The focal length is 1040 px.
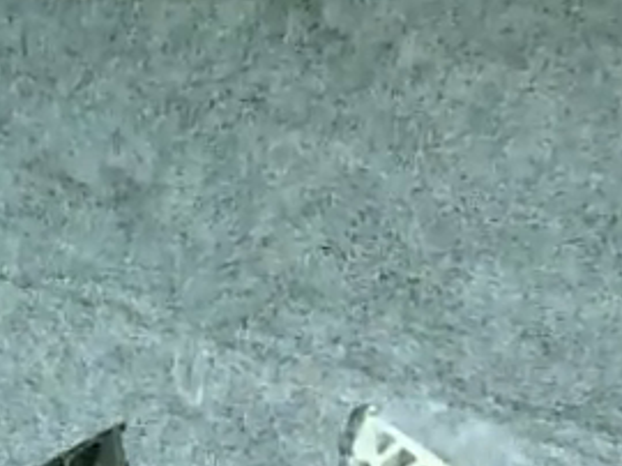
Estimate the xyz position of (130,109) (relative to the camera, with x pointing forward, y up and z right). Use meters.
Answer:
(0.273, 0.033, -0.047)

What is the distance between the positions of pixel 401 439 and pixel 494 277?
13.6 centimetres

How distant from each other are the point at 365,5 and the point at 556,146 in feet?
0.19

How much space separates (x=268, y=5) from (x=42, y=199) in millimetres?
77

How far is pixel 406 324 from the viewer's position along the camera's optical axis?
0.849ft

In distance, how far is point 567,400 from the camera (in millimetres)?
253

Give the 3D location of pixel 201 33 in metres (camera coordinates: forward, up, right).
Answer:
(0.273, 0.052, -0.029)

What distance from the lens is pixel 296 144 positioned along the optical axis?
26.7cm

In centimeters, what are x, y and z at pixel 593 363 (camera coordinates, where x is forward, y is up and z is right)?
(25.3, -3.1, 6.6)

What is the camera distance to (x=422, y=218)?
26.1cm

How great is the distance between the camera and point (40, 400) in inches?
10.50

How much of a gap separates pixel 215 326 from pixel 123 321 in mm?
25

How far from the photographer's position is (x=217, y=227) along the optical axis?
0.875ft

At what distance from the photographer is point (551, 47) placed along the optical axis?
10.34 inches

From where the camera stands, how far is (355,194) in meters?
0.26

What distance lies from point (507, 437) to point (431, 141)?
0.242 ft

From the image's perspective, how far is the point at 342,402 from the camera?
25.8cm

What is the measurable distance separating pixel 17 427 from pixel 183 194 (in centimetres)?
7.6
